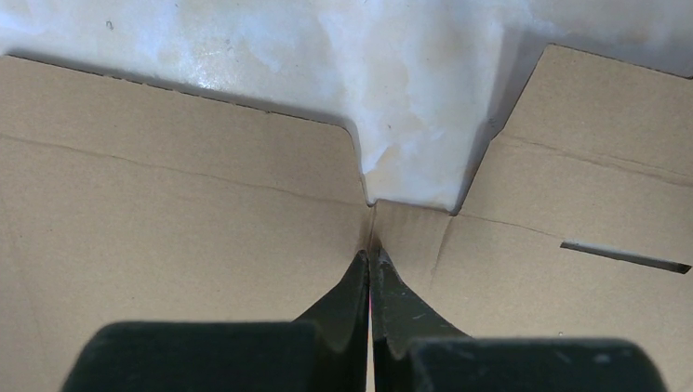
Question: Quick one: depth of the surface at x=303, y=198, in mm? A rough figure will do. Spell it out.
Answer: One hundred forty-two millimetres

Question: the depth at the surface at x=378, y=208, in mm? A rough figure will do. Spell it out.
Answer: One hundred forty-two millimetres

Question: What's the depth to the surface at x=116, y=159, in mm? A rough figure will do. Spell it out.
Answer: One hundred forty-one millimetres

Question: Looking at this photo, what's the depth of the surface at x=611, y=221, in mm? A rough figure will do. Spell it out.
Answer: One hundred thirty-five millimetres

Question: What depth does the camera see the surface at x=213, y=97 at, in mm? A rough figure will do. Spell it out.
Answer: One hundred twenty-nine millimetres

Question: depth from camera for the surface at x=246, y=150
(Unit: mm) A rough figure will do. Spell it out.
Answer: One hundred thirty-five millimetres

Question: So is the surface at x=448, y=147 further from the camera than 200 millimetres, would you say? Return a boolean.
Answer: False

